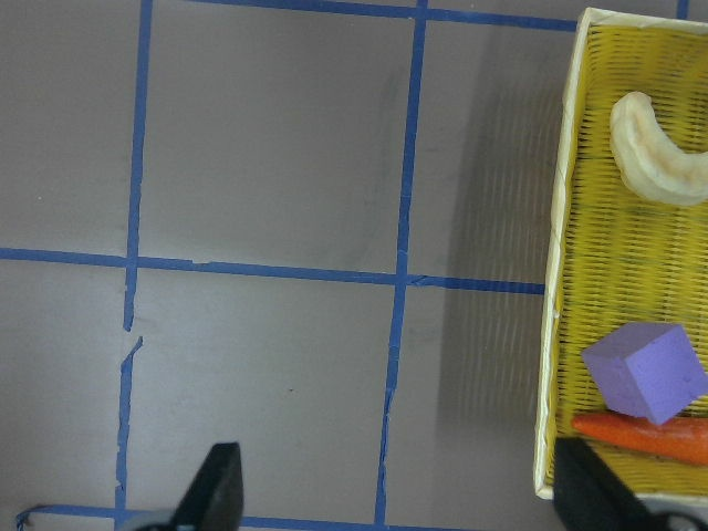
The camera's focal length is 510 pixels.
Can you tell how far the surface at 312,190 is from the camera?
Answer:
Around 18 in
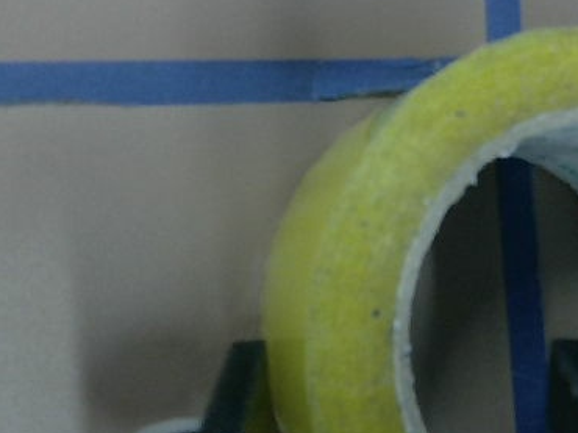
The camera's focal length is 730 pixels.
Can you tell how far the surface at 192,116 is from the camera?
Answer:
Around 6 in
